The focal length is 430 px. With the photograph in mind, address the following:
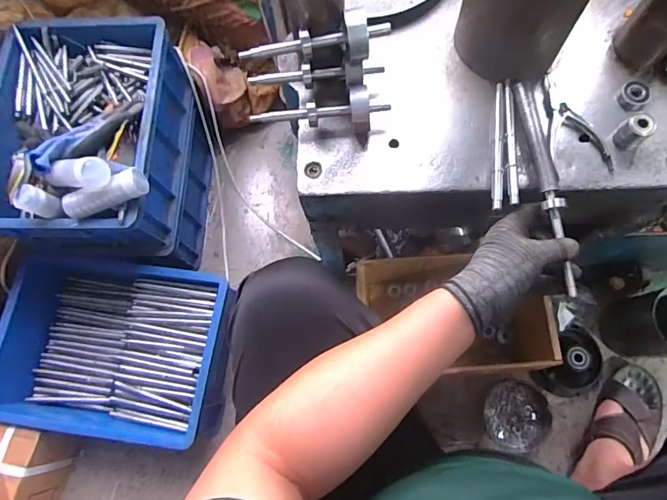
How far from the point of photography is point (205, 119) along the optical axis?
95.3cm

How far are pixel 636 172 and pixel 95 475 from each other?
1.04 meters

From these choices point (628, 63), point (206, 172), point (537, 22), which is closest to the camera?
point (537, 22)

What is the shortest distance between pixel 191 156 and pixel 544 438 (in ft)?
2.94

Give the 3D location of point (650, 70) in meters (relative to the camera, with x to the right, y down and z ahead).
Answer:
(0.397, -0.225, 0.526)

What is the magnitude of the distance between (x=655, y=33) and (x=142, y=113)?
74.7cm

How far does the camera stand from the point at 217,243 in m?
0.98

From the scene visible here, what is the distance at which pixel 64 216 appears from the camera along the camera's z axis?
2.288 ft

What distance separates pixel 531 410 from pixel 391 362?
1.916 ft

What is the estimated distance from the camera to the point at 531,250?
42.0 centimetres

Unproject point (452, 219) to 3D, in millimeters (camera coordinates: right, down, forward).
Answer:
(248, -63, 894)

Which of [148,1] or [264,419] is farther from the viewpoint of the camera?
[148,1]

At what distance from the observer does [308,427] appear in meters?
0.38

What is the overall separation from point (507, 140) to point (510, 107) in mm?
44

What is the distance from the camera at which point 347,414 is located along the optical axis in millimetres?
384

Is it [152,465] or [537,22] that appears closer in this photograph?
[537,22]

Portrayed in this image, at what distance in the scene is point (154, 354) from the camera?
84.6 centimetres

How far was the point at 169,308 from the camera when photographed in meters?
0.84

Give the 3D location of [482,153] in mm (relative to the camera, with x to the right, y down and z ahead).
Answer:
(176, -114, 503)

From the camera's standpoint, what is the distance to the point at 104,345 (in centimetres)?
90.8

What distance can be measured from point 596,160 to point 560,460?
0.61m

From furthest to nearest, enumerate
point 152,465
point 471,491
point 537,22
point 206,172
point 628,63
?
point 206,172, point 152,465, point 628,63, point 537,22, point 471,491
